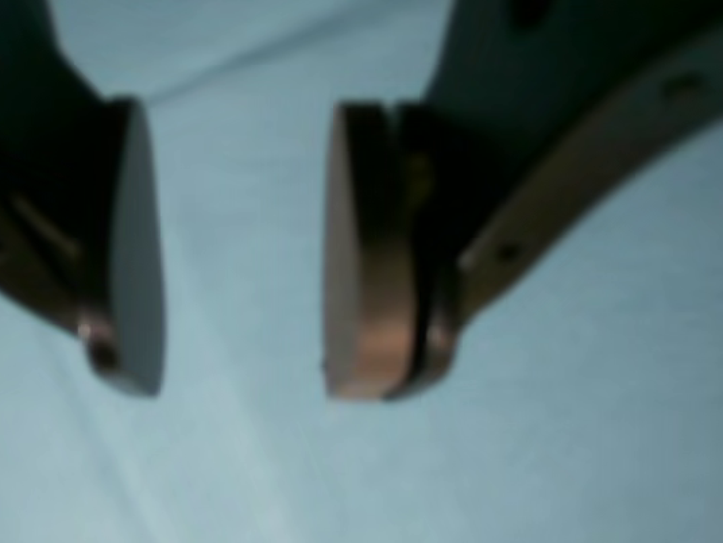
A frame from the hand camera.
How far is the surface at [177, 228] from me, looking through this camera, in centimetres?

about 21.9 cm

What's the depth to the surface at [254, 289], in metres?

about 0.222 m

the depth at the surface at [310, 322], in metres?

about 0.223 m

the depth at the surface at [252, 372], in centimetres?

about 22.9 cm

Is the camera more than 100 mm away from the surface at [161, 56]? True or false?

true

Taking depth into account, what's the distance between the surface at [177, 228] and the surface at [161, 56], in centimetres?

about 5.2 cm

